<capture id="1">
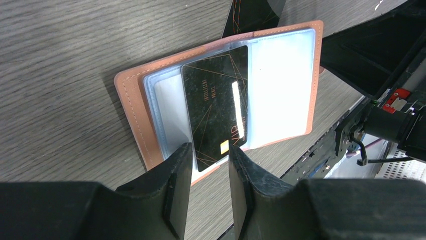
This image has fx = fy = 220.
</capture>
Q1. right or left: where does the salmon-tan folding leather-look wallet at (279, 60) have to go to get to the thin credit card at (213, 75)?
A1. left

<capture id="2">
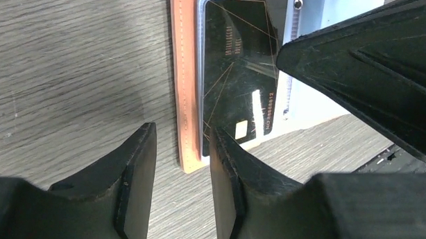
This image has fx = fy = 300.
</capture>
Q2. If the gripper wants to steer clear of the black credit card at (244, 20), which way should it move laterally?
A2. left

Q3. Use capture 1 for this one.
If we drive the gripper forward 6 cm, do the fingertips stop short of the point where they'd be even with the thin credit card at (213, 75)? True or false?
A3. false

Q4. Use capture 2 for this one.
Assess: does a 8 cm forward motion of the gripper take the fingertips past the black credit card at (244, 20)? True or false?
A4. true

